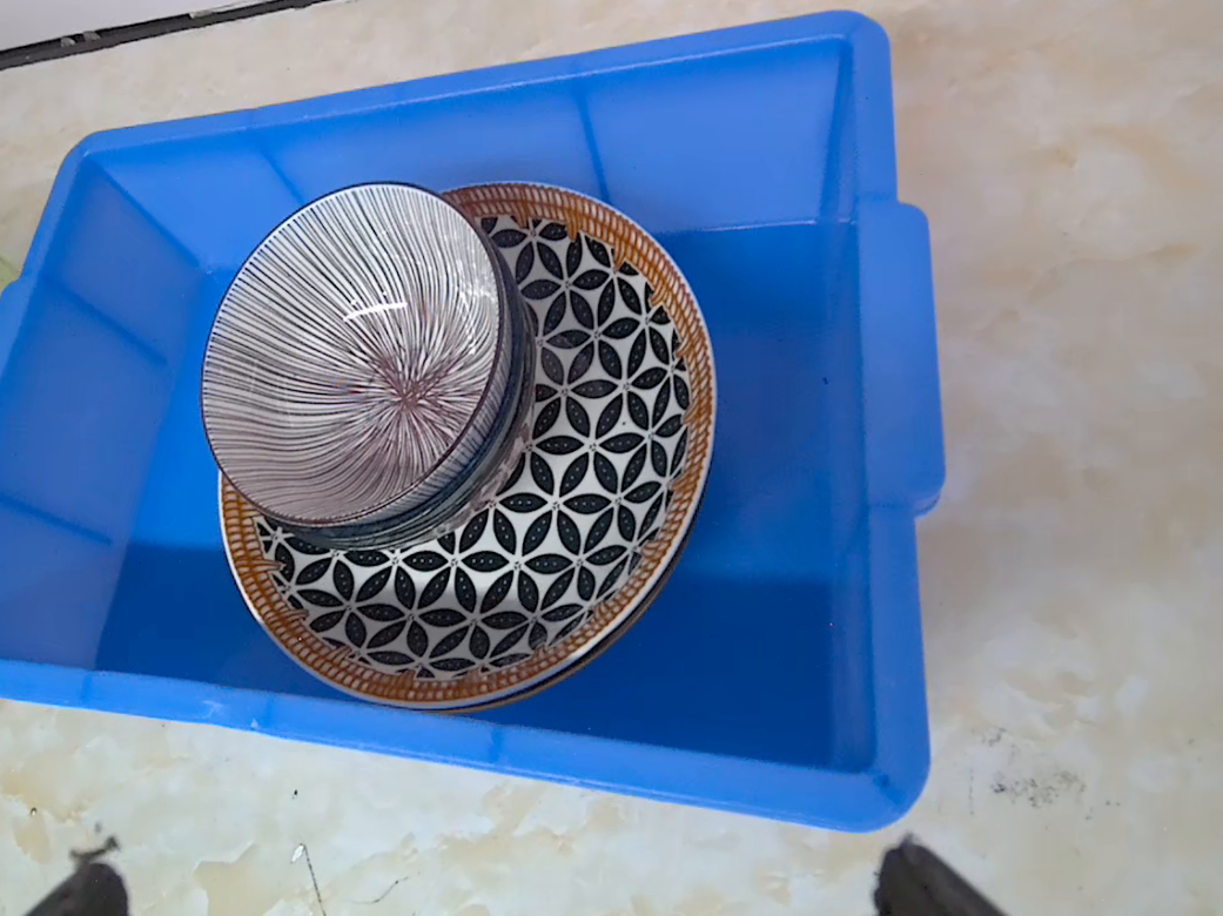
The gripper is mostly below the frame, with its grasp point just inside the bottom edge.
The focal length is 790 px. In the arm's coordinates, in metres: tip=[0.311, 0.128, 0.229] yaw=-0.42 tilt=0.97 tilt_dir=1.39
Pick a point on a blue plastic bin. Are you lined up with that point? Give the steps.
Blue plastic bin: pixel (786, 388)
Where the gripper would land if it went straight down: (687, 874)
Error right in the picture ≈ 0.060 m
Error up in the picture ≈ 0.168 m
Picture right, in the arm's axes = (cos(yaw), sin(yaw)) = (cos(-0.42), sin(-0.42)) = (0.913, -0.408)
Picture up, in the arm's axes = (-sin(yaw), cos(yaw)) = (0.408, 0.913)
Move = error right × picture right + error up × picture up = 0.060 × (0.913, -0.408) + 0.168 × (0.408, 0.913) = (0.123, 0.129) m
Target = tip + move = (0.311, 0.128) + (0.123, 0.129) = (0.434, 0.257) m
Length of the move = √(0.123² + 0.129²) = 0.178 m
Lined up (within 0.02 m)? 0.178 ≥ 0.02, so no
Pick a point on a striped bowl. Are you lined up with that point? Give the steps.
Striped bowl: pixel (358, 371)
Where the gripper would land if it went straight down: (687, 874)
Error right in the picture ≈ -0.099 m
Error up in the picture ≈ 0.164 m
Picture right, in the arm's axes = (cos(yaw), sin(yaw)) = (cos(-0.42), sin(-0.42)) = (0.913, -0.408)
Picture up, in the arm's axes = (-sin(yaw), cos(yaw)) = (0.408, 0.913)
Move = error right × picture right + error up × picture up = -0.099 × (0.913, -0.408) + 0.164 × (0.408, 0.913) = (-0.023, 0.190) m
Target = tip + move = (0.311, 0.128) + (-0.023, 0.190) = (0.288, 0.318) m
Length of the move = √((-0.023)² + 0.190²) = 0.191 m
Lined up (within 0.02 m)? 0.191 ≥ 0.02, so no
